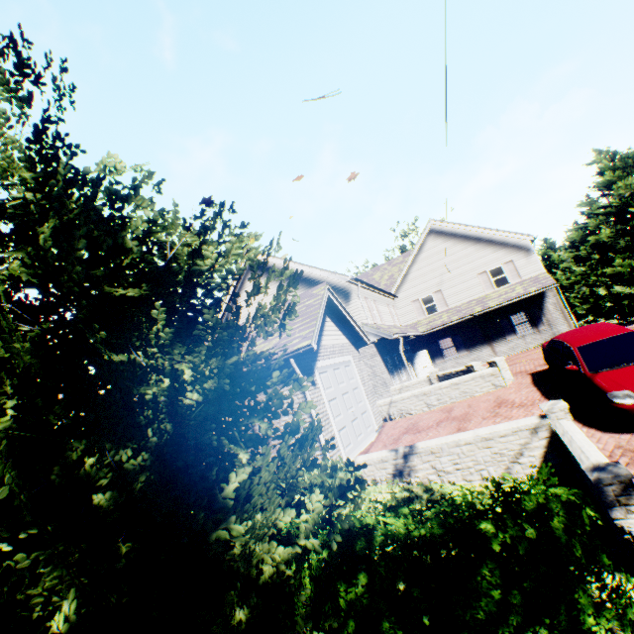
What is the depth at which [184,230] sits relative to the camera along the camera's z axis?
111 inches

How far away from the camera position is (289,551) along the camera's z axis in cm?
203

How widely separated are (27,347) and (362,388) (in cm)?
1128

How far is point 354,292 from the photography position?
16.8 m

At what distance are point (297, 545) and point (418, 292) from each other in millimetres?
24065

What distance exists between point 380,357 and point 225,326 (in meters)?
14.7

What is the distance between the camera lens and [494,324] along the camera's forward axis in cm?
2241

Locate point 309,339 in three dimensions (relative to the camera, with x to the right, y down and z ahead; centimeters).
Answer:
(-21, 64, 909)

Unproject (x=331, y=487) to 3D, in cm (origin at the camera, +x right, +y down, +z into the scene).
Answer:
(35, 419, 778)

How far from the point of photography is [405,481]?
779 cm

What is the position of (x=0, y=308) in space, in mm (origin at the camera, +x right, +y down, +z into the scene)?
(-2404, -64, 2408)

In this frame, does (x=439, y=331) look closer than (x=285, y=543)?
No

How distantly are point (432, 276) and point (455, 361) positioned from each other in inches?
258

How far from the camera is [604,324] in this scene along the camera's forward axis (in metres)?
8.98

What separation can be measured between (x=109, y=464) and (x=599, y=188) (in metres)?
30.7

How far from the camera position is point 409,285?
2512 cm

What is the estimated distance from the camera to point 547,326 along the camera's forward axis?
829 inches

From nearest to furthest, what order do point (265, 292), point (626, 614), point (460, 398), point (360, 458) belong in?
1. point (265, 292)
2. point (626, 614)
3. point (360, 458)
4. point (460, 398)

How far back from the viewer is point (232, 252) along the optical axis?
253 cm

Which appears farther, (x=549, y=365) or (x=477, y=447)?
(x=549, y=365)

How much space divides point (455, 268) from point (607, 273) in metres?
13.9

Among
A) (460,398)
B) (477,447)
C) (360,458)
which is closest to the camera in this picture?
(477,447)

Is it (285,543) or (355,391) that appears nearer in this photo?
(285,543)
